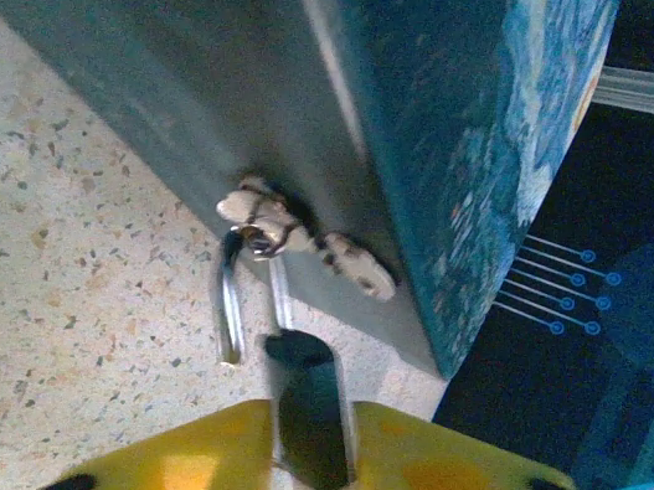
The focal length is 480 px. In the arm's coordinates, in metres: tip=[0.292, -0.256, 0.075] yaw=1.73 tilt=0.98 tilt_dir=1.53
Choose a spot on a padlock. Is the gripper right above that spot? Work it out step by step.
Padlock: at (310, 417)
Spot straight below the gripper: (104, 298)
Gap right in the image: about -0.006 m, ignoring height (the point only appears right of the landing spot because of the viewpoint)
Gap up in the image: about 0.013 m, ignoring height (the point only appears below the landing spot because of the viewpoint)
Image right, in the arm's axes = (cos(yaw), sin(yaw)) = (cos(1.73), sin(1.73)) = (-0.159, 0.987)
Image up, in the arm's axes = (-sin(yaw), cos(yaw)) = (-0.987, -0.159)
Move = gap right * image right + gap up * image up = -0.006 * (-0.159, 0.987) + 0.013 * (-0.987, -0.159) = (-0.012, -0.008) m
New position = tip + move = (0.292, -0.256) + (-0.012, -0.008) = (0.280, -0.264) m
Length of the move = sqrt((-0.012)^2 + (-0.008)^2) = 0.014 m
Lined up (within 0.02 m)? 0.014 < 0.02, so yes
